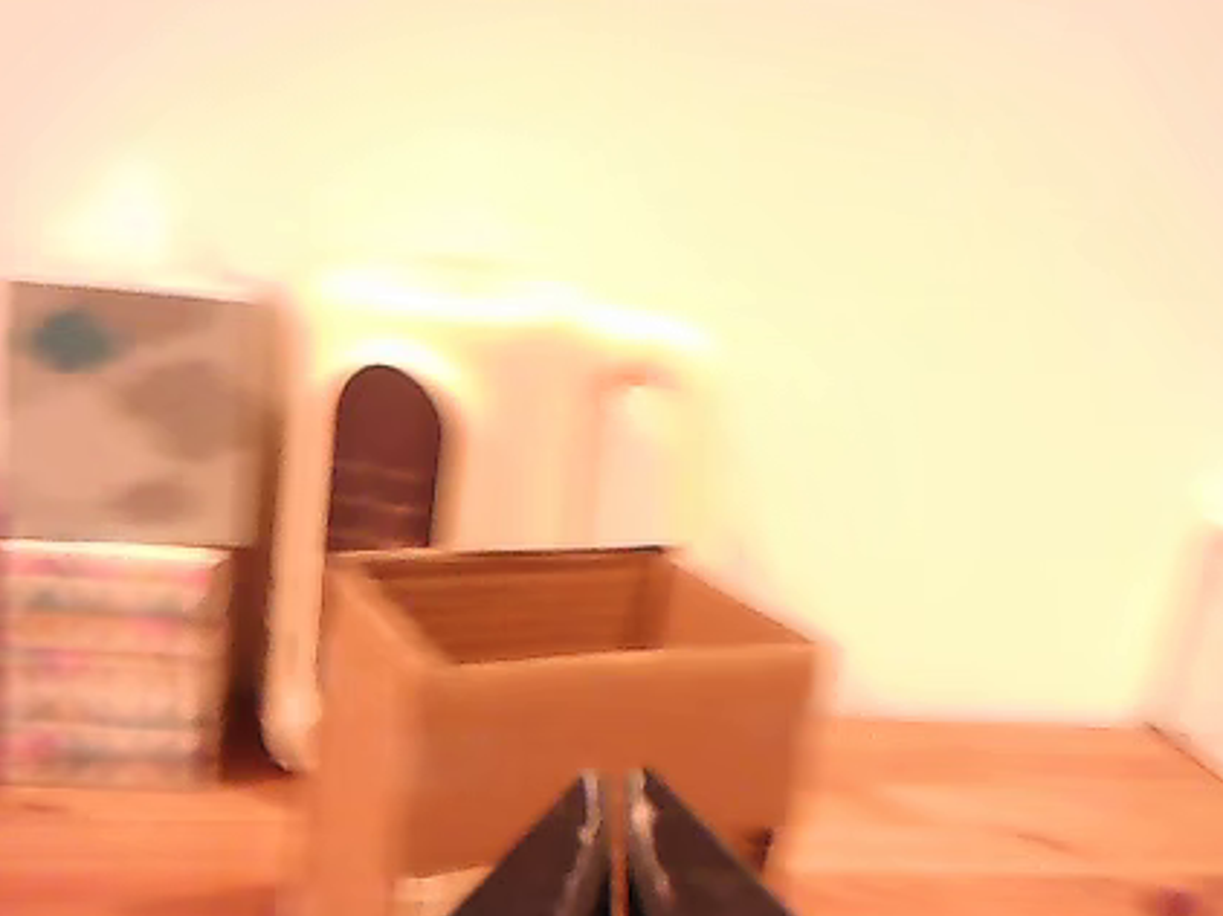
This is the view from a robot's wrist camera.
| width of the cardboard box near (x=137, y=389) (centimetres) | 11.4 |
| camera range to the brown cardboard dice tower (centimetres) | 41.0 |
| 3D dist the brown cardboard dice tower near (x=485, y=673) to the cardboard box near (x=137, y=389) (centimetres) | 29.0 |
